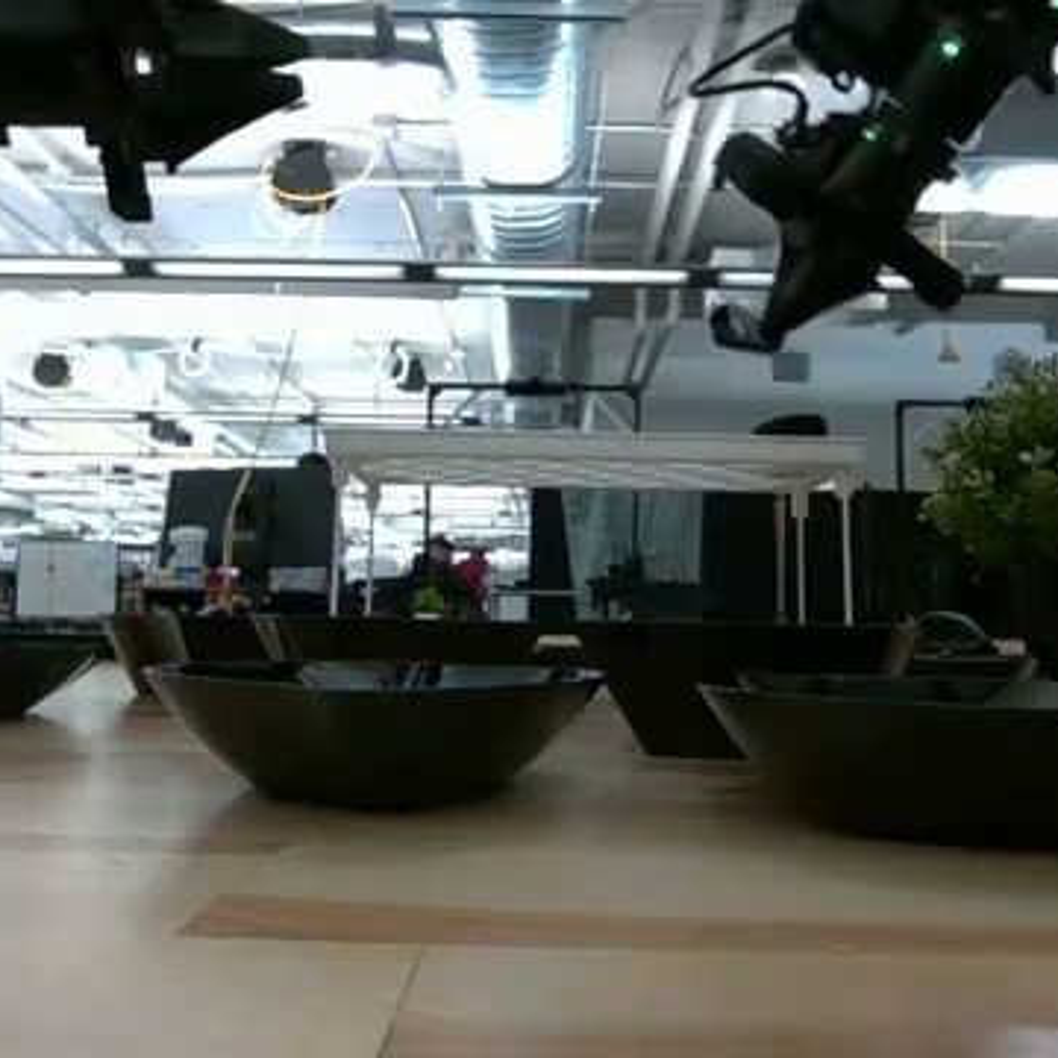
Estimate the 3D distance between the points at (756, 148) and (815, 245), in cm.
7.1
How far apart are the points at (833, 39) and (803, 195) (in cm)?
11.6
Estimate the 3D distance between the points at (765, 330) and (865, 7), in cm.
19.3
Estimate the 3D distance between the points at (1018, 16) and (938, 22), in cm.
4.1
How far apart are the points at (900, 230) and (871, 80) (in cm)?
9.7
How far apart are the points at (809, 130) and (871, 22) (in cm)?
6.8
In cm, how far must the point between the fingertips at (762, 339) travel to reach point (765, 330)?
1.0
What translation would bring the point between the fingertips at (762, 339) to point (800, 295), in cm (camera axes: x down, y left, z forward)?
-2.0, -1.5, -4.0
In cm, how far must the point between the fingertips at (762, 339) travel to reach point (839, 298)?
5.7
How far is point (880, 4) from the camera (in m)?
0.56
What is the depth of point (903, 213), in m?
0.57
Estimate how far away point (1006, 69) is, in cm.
53.1
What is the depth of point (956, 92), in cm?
53.6
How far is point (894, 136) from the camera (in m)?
0.55
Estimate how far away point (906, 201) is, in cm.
56.9
